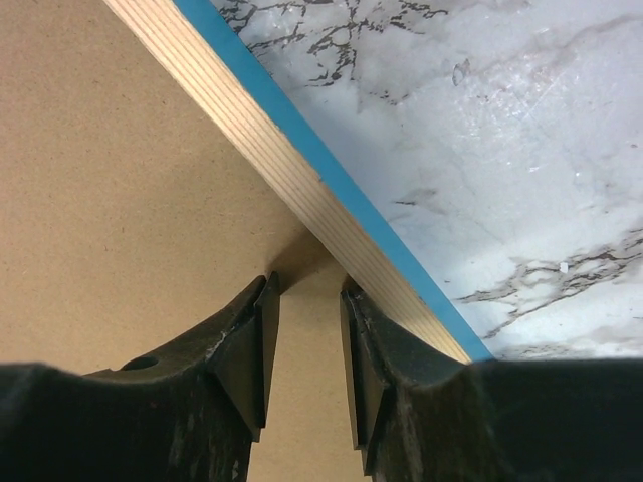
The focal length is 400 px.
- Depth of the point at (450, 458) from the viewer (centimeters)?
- Approximately 4.4 cm.
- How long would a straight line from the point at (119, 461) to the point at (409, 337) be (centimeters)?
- It comes to 6.4 cm.
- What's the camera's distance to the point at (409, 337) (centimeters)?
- That's 9.3 cm.
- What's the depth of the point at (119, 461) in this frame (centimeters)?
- It's 4.7 cm away.
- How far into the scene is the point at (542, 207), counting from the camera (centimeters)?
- Somewhere near 13.0 cm.
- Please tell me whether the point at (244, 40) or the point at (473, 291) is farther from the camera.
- The point at (473, 291) is farther.
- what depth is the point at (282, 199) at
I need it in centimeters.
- The camera is 13.4 cm from the point at (282, 199).
